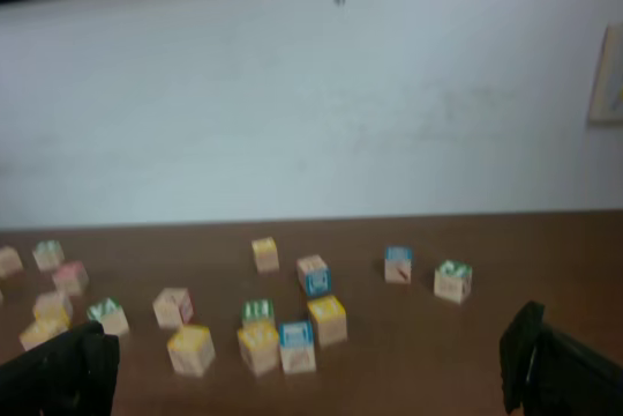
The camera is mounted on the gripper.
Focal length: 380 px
A lid slides in horizontally and hides the green-edged block located at (107, 306) only after hiding the wooden letter block located at (451, 289). From which side of the image does it enter: left or right?
(1) right
(2) left
Answer: 1
From the viewpoint of someone standing in front of the camera but facing away from the lens, on which side, right or left, does the wooden letter block located at (451, 289) sit relative to the green-edged block located at (107, 306)?
(1) right
(2) left
Answer: 1
